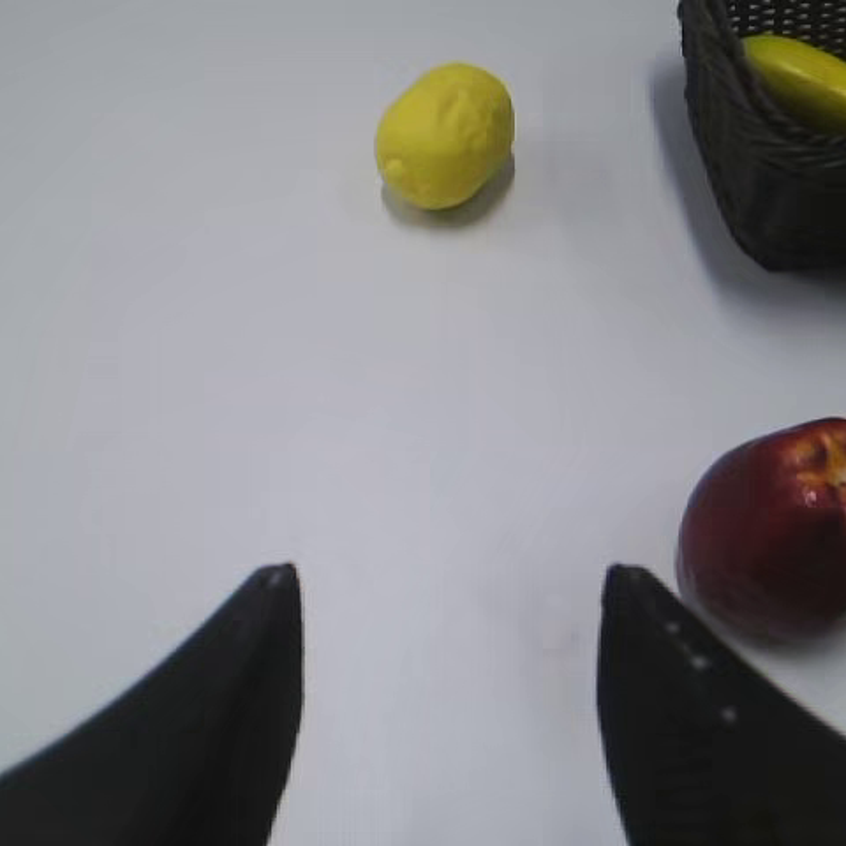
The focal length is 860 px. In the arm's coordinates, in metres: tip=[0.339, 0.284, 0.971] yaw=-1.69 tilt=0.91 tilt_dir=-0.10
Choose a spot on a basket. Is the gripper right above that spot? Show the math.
Basket: pixel (818, 185)
Spot straight below the gripper: (455, 811)
Error right in the picture ≈ 0.146 m
Error up in the picture ≈ 0.220 m
Picture right, in the arm's axes = (cos(yaw), sin(yaw)) = (cos(-1.69), sin(-1.69)) = (-0.119, -0.993)
Picture up, in the arm's axes = (-sin(yaw), cos(yaw)) = (0.993, -0.119)
Move = error right * picture right + error up * picture up = 0.146 * (-0.119, -0.993) + 0.220 * (0.993, -0.119) = (0.201, -0.171) m
Target = tip + move = (0.339, 0.284) + (0.201, -0.171) = (0.540, 0.113) m
Distance to move = sqrt(0.201^2 + (-0.171)^2) = 0.264 m
Lined up (within 0.02 m)? 0.264 >= 0.02, so no
